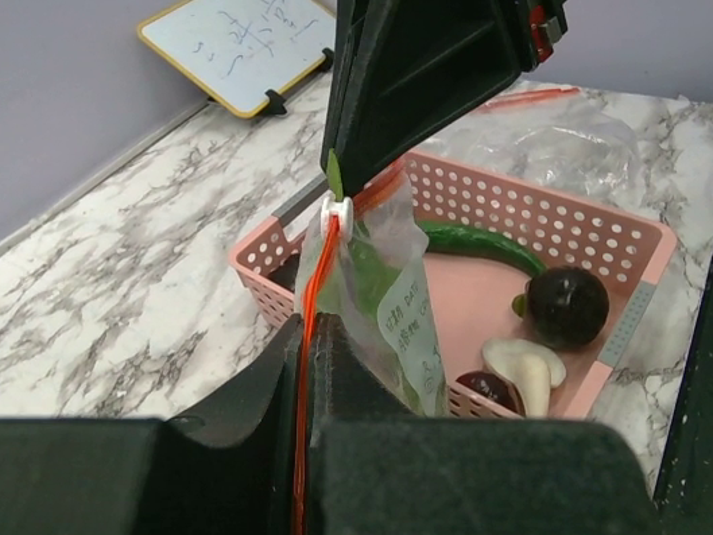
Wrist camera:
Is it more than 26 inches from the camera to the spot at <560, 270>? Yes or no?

no

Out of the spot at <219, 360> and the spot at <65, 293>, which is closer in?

the spot at <219, 360>

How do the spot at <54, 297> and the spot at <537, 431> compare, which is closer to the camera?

the spot at <537, 431>

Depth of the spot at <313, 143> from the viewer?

27.8 inches

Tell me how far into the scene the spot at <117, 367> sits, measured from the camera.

18.9 inches

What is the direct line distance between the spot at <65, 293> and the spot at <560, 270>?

19.6 inches

